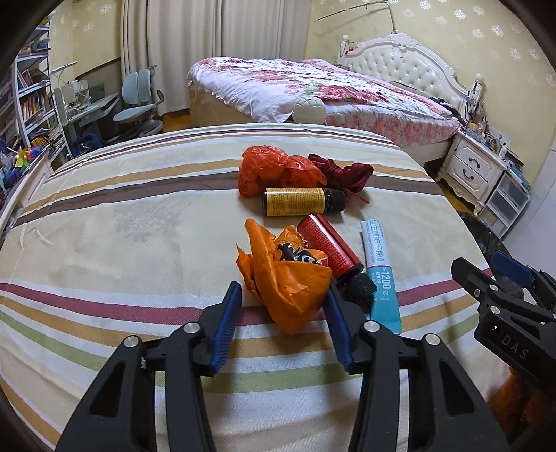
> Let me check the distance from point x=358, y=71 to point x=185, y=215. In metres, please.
2.880 metres
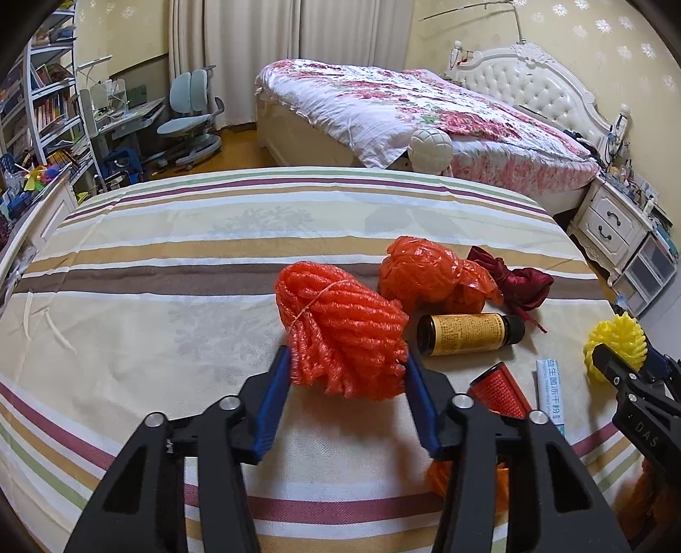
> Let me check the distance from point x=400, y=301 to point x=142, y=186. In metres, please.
0.372 metres
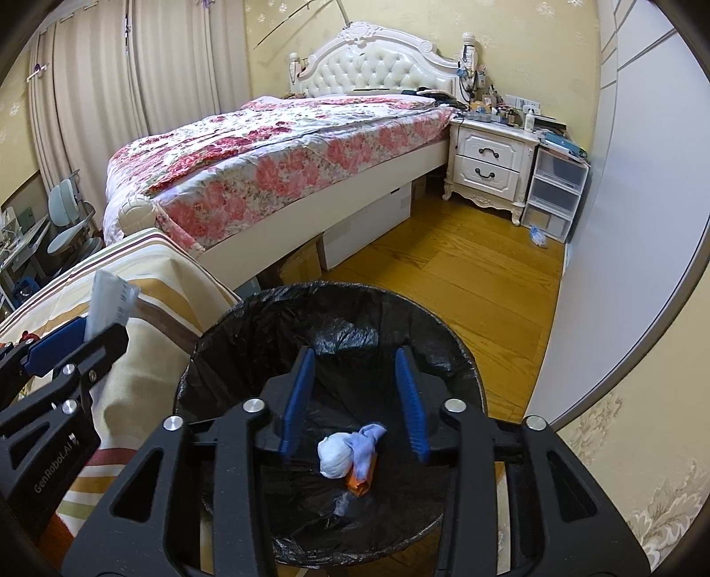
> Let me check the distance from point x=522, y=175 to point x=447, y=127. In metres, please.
0.514 metres
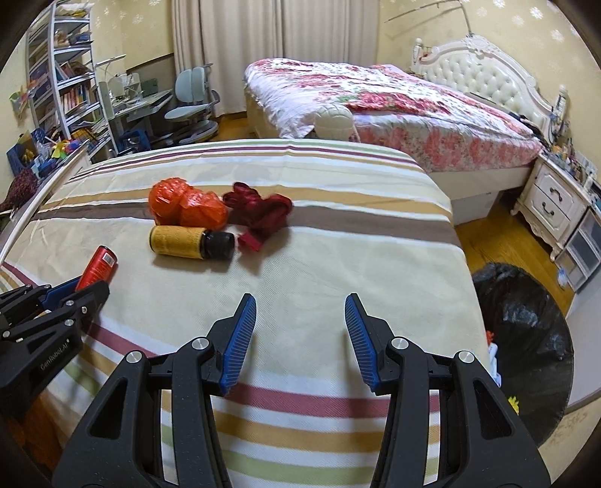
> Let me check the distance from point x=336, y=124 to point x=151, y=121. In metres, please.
2.661 metres
